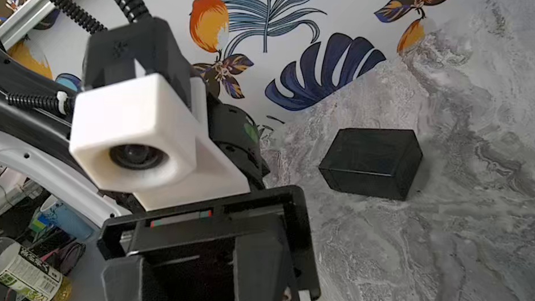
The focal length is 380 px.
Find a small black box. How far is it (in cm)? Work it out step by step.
Location: (374, 157)
Endpoints: (366, 194), (375, 129)
Apparent size = √((375 - 366)² + (194 - 129)²) = 66 px
Real size ≈ 7.9 cm
Distance from the camera = focal length × real size / apparent size = 380 × 7.9 / 66 = 45.5 cm
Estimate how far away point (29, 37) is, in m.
0.652
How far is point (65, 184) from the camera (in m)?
0.412
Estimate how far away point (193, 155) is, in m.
0.133
